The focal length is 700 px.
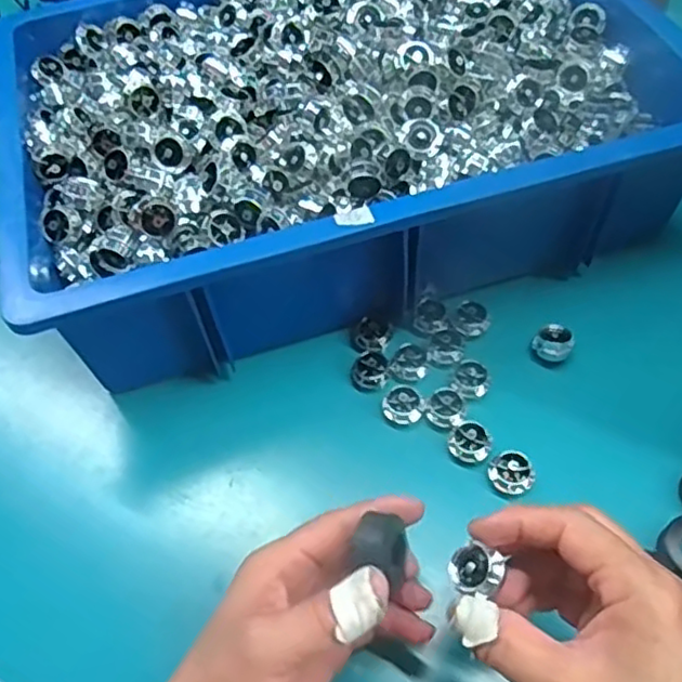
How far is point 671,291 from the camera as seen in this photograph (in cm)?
50.0

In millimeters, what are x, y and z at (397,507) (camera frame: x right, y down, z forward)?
(27, 80, 341)

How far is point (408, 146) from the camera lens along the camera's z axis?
0.448 metres

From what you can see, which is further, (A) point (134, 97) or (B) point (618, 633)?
(A) point (134, 97)

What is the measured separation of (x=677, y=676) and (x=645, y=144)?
0.288 meters

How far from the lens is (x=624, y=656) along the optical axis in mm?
262

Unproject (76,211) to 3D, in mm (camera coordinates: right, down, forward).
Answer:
(-166, -81, 440)

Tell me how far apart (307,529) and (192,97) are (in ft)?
0.976

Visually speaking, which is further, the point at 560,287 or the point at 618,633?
the point at 560,287

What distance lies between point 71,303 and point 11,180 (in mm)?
119

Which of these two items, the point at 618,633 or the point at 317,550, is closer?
the point at 618,633

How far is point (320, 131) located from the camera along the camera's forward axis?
0.445m

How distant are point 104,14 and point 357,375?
0.374 m

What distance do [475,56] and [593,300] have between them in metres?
0.189

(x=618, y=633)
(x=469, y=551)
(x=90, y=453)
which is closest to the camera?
(x=618, y=633)

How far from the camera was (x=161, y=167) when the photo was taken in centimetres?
43.7

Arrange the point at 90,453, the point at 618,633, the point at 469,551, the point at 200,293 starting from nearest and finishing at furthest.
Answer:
the point at 618,633
the point at 469,551
the point at 200,293
the point at 90,453

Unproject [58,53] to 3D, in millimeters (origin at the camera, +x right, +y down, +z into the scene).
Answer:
(-225, -229, 558)

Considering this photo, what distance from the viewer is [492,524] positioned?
30.8cm

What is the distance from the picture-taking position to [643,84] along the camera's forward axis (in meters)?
0.528

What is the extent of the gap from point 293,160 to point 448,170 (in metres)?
0.099

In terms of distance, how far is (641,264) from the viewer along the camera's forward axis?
511 millimetres

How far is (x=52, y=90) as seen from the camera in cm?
54.5
